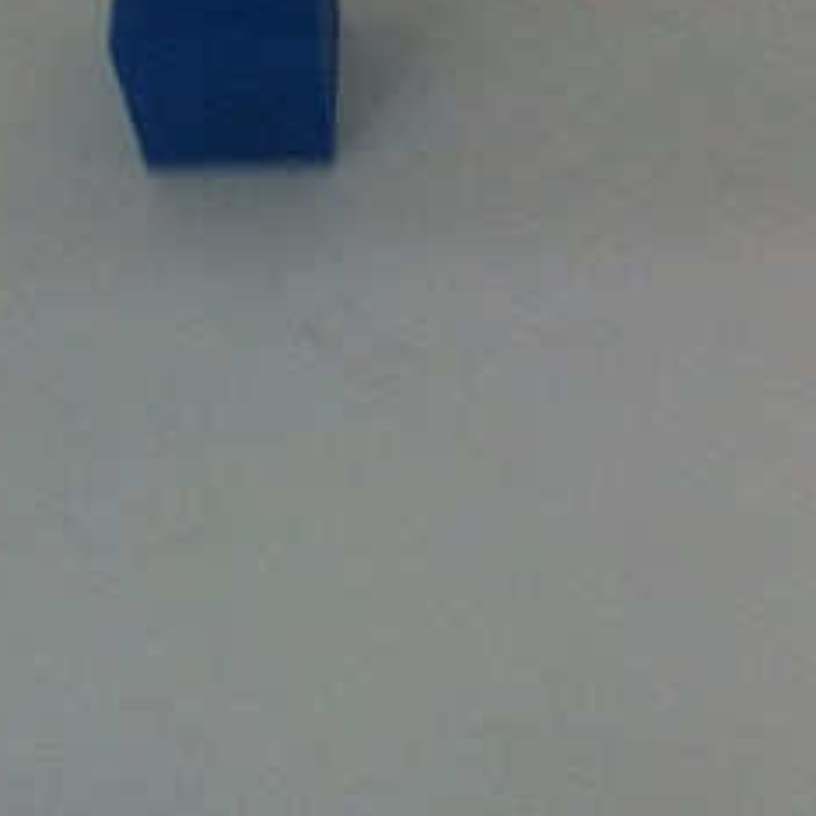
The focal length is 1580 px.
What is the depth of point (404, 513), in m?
0.379
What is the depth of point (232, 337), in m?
0.403
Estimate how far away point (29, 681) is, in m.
0.377
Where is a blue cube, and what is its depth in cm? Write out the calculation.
Location: (229, 68)
Edges: (117, 77), (337, 77)
Span in pixels = 337 − 117 = 220 px
True span ≈ 5.3 cm
Depth = focal length × true span ÷ span in pixels = 1580 × 5.3 ÷ 220 = 38.1 cm
